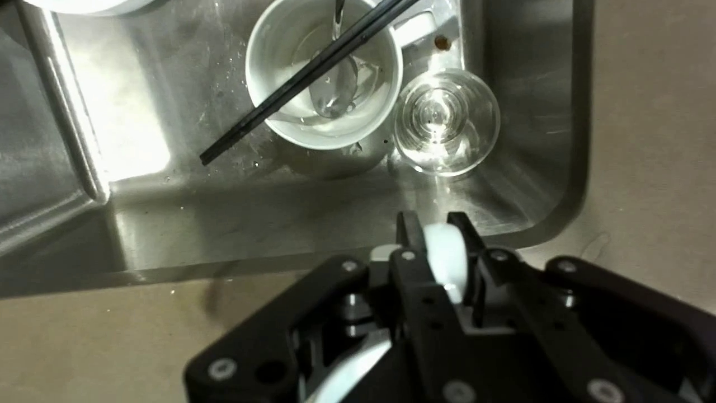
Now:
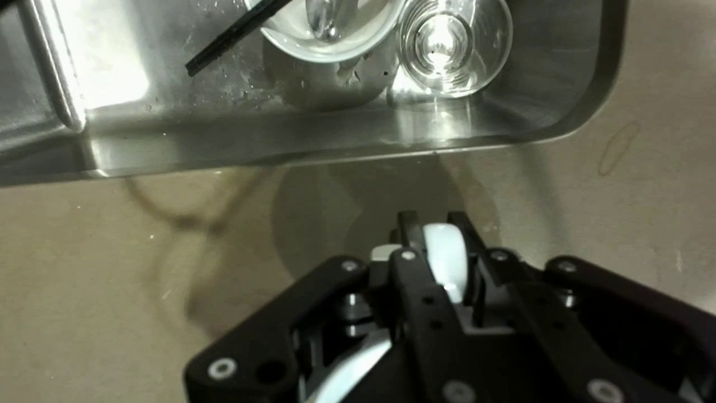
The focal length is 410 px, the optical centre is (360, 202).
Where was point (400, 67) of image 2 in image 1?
[399, 135]
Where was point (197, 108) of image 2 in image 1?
[212, 178]
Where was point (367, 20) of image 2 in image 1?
[366, 96]
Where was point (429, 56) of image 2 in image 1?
[426, 125]
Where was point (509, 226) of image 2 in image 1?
hidden
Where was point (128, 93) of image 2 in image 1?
[149, 166]
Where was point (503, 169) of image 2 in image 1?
hidden
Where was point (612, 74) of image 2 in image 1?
[583, 192]
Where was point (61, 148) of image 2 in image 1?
[90, 224]
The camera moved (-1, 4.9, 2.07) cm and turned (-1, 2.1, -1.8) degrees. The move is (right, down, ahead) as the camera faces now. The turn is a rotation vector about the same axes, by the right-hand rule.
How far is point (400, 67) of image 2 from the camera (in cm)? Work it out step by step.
Same point in image 1: (399, 135)
Lens distortion: small
Without the rotation = (399, 135) rotated by (1, -2.1, 1.8) degrees = (386, 129)
Disparity in y = 129 - 67 = 62 px
Pixels from centre = 129 - 202 = -73 px
Depth = (focal length · move down - pixels from centre · move ahead) / disparity = (410 · 4.9 - (-73) · 2.07) / 62 = (2009 - (-151.11)) / 62 = 2160.11 / 62 = 34.8 cm
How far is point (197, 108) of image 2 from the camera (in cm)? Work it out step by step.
Same point in image 1: (212, 178)
Lens distortion: small
Without the rotation = (212, 178) rotated by (1, -2.1, 1.8) degrees = (196, 165)
Disparity in y = 165 - 108 = 57 px
Pixels from centre = 165 - 202 = -37 px
Depth = (focal length · move down - pixels from centre · move ahead) / disparity = (410 · 4.9 - (-37) · 2.07) / 57 = (2009 - (-76.59)) / 57 = 2085.59 / 57 = 36.6 cm
